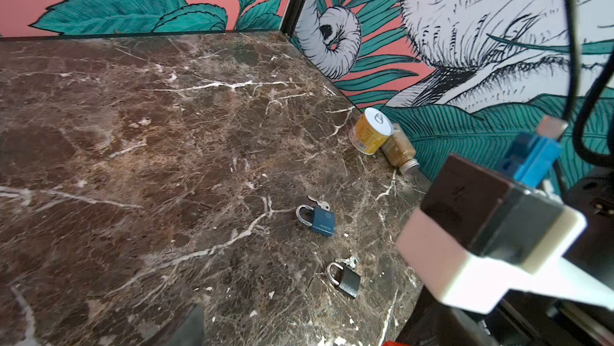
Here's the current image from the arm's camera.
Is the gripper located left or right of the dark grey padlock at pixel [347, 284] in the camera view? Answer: left
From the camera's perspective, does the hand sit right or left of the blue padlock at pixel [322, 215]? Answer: left
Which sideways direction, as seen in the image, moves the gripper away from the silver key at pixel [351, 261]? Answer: left
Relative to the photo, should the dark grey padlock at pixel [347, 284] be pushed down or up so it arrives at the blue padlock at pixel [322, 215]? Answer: up
